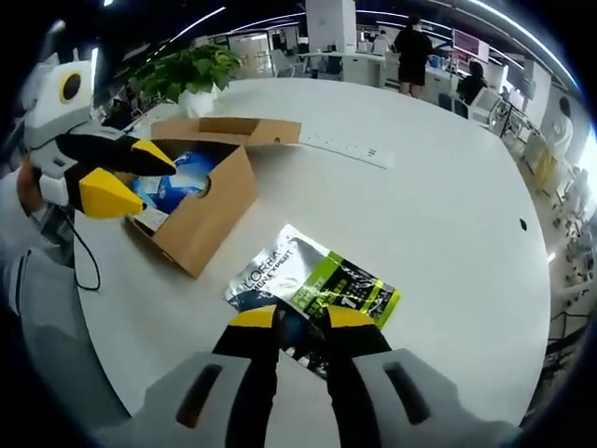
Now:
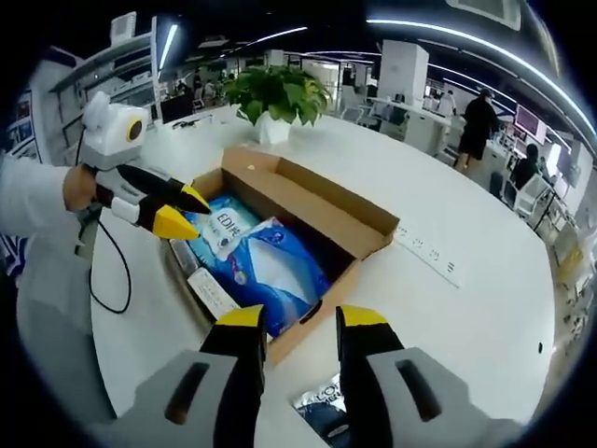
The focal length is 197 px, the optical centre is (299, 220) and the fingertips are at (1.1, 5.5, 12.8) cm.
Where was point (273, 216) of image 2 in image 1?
[189, 152]
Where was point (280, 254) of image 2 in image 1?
[188, 168]
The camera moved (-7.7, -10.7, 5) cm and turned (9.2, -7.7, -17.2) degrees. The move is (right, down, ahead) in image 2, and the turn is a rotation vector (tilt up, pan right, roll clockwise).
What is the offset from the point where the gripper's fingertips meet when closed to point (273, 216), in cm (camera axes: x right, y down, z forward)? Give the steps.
Match in image 1: (189, 152)
Lens distortion: too large to triangulate
Depth by eye ≈ 27.4 cm
Right of the camera ≈ -3.7 cm
Down from the camera ≈ -0.7 cm
From the fingertips = (right, down, depth) − fingertips = (-3.7, -0.7, 27.4) − (1.1, 5.5, 12.8) = (-4.8, -6.2, 14.6) cm
Between the fingers? no
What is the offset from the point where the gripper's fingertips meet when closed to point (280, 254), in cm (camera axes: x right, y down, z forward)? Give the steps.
Match in image 1: (188, 168)
Lens distortion: too large to triangulate
Depth by eye ≈ 21.1 cm
Right of the camera = (x − centre x) × depth ÷ focal length = (280 − 299) × 21.1 ÷ 197 = -2.0 cm
Down from the camera = (y − centre y) × depth ÷ focal length = (254 − 220) × 21.1 ÷ 197 = 3.6 cm
From the fingertips = (right, down, depth) − fingertips = (-2.0, 3.6, 21.1) − (1.1, 5.5, 12.8) = (-3.1, -1.9, 8.3) cm
Between the fingers? no
